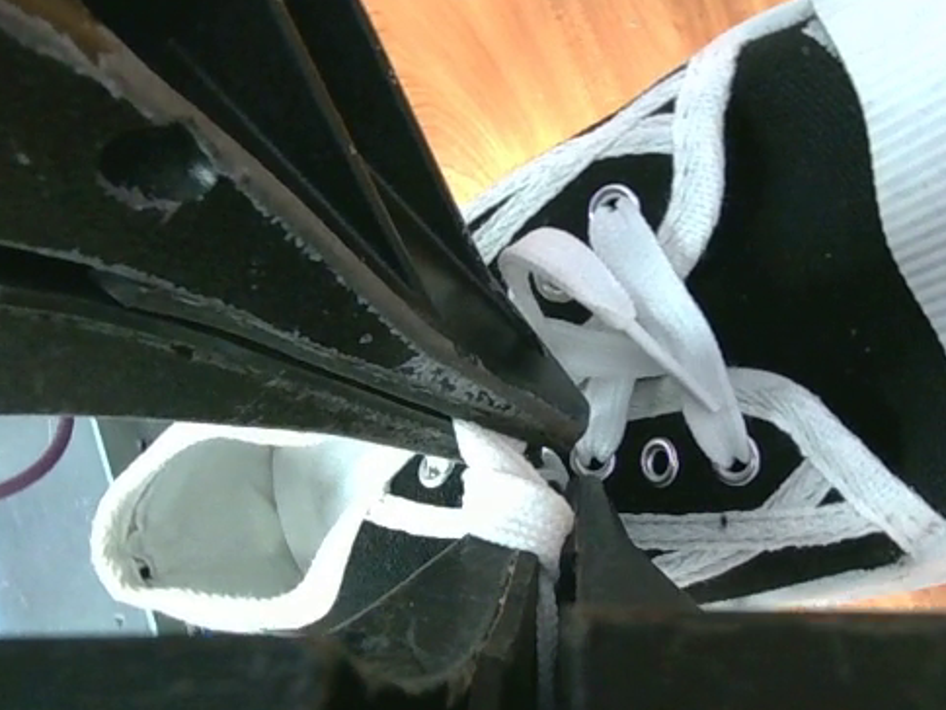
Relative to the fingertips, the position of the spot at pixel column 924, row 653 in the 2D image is lower.
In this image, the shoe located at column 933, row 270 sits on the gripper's right.
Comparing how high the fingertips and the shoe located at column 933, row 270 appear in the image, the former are lower.
